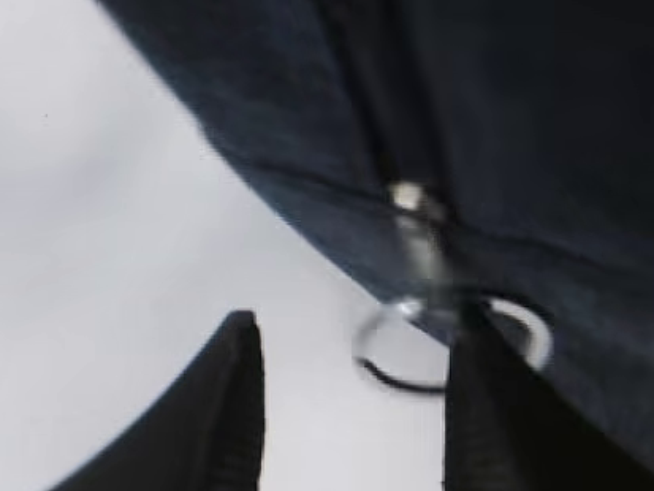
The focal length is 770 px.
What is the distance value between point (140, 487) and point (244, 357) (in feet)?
0.093

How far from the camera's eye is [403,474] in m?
0.181

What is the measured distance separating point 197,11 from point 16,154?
0.217 metres

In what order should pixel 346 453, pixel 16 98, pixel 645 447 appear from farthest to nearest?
1. pixel 16 98
2. pixel 346 453
3. pixel 645 447

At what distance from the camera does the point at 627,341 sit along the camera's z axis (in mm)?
103

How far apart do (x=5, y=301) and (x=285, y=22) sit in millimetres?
203

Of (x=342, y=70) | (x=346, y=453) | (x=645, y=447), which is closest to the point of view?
(x=342, y=70)

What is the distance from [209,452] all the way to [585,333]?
55mm

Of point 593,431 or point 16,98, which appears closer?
point 593,431

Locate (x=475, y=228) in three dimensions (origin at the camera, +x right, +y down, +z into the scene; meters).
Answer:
(0.018, -0.002, 0.095)

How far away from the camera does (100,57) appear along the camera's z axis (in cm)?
29.0

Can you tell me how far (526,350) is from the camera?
0.126 meters

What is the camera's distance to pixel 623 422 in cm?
12.9

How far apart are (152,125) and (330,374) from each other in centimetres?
11.4

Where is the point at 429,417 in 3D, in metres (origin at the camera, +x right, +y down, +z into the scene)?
(0.024, 0.040, 0.185)

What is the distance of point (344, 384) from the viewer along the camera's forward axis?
0.198 meters

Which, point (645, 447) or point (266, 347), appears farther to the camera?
point (266, 347)

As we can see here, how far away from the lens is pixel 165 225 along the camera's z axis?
24.2 cm

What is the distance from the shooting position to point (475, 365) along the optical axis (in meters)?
0.098

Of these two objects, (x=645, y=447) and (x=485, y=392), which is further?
(x=645, y=447)

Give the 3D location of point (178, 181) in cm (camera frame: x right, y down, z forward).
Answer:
(-4.7, -2.0, 24.8)

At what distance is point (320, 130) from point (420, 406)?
10.9 centimetres

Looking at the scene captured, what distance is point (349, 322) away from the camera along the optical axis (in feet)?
0.671
